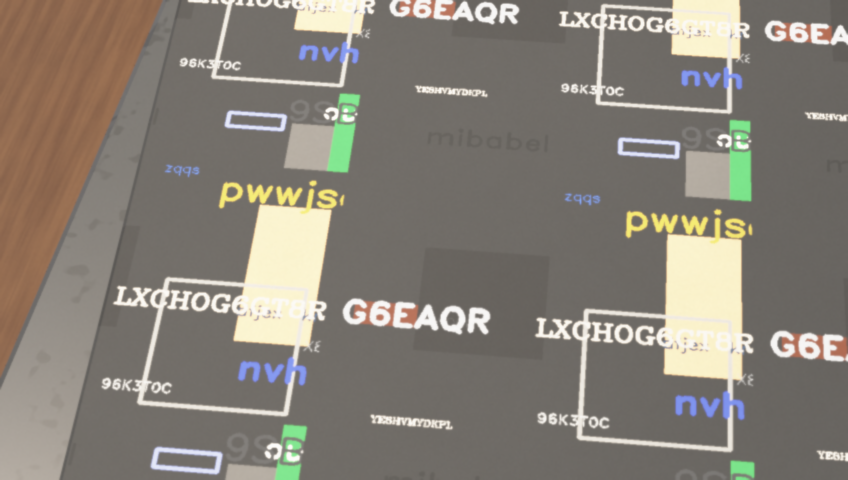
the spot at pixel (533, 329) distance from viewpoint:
343 millimeters
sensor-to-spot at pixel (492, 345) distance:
341 millimeters
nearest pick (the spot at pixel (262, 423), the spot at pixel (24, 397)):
the spot at pixel (262, 423)
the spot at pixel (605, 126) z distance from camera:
373 millimeters
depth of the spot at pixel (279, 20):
392 millimeters
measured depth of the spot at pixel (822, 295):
347 millimeters
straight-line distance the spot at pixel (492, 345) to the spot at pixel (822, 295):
64 millimeters
